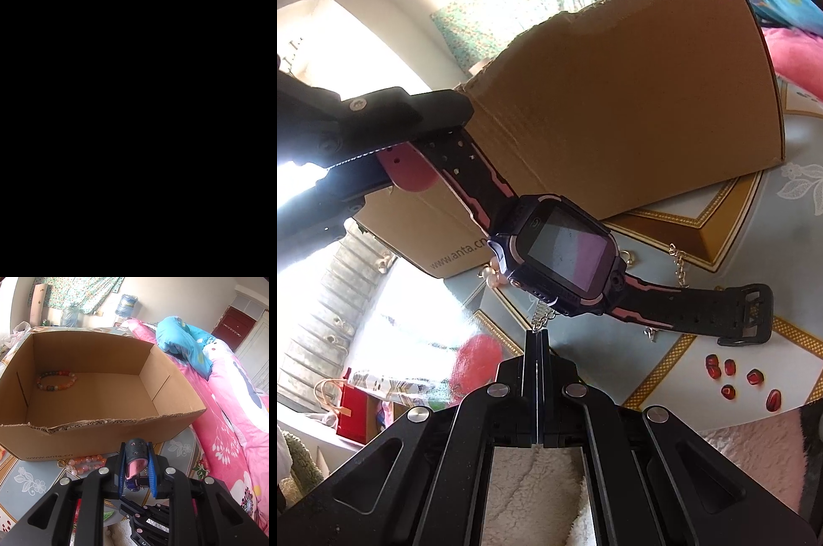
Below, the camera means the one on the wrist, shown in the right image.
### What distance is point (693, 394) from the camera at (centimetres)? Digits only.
11.0

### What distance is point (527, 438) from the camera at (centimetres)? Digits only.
7.1

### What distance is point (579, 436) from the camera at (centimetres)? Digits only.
6.9

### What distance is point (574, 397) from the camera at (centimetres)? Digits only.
7.9

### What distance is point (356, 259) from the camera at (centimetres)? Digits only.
185.8

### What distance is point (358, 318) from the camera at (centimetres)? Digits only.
176.0

